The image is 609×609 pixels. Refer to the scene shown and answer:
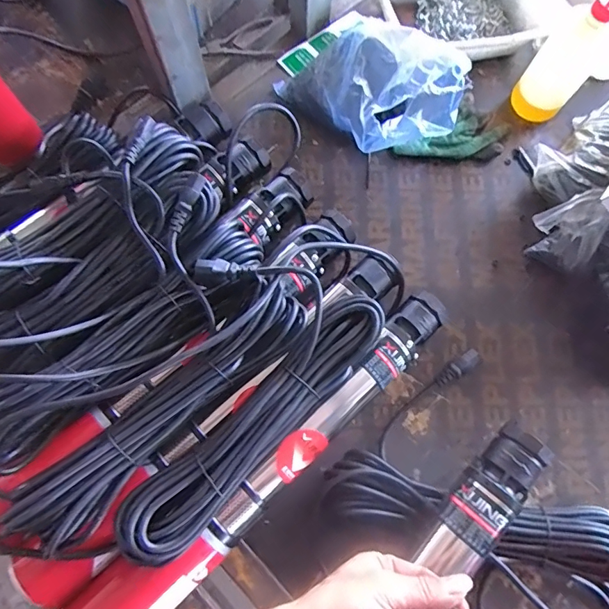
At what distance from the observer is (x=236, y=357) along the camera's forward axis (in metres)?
0.472

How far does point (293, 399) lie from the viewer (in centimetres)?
46.7

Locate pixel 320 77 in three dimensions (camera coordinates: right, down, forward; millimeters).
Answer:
(22, -325, 642)

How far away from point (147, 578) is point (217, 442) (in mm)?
149

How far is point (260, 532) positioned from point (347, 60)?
62.1 centimetres

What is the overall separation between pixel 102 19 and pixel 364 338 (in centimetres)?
75.3

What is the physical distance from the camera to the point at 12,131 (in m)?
0.646

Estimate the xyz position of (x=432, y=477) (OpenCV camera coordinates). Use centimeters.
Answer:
(15.8, 21.4, 55.1)

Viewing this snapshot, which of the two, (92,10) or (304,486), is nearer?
(304,486)

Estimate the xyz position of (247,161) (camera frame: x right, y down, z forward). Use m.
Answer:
(-0.076, -0.193, 0.603)

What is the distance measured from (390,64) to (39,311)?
1.735 ft

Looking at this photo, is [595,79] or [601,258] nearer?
[601,258]

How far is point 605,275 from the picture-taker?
618 mm

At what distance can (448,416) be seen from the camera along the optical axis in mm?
565

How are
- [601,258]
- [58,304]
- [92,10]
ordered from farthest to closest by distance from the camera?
[92,10] → [601,258] → [58,304]

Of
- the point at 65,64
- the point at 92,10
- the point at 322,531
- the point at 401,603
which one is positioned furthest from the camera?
the point at 92,10

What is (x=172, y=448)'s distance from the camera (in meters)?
0.482

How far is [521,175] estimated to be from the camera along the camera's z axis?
2.187 ft

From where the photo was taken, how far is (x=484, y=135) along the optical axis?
67.5cm

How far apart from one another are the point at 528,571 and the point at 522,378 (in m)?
0.228

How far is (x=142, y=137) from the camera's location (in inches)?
19.69

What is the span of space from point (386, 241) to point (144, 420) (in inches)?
15.30
